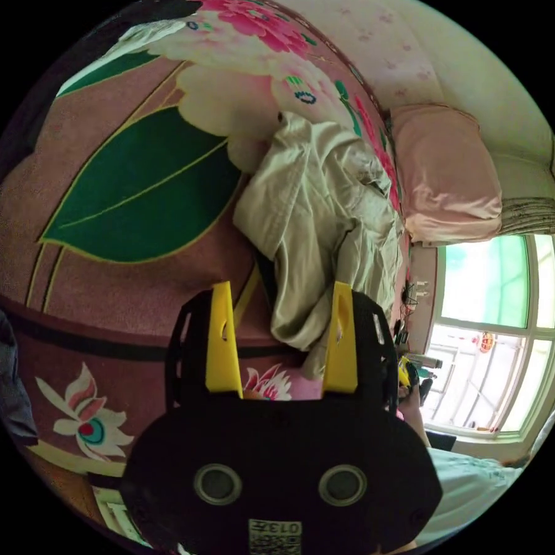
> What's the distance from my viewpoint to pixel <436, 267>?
102.6 cm
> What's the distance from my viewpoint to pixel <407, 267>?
101.1 cm
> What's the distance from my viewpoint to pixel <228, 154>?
16.3 cm
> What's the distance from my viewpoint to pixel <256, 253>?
18.8 cm
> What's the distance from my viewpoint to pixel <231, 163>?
16.6 cm
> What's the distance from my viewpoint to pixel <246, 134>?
17.5 cm
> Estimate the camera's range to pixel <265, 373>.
19.4 cm
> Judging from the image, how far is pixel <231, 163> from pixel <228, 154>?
1.1 cm
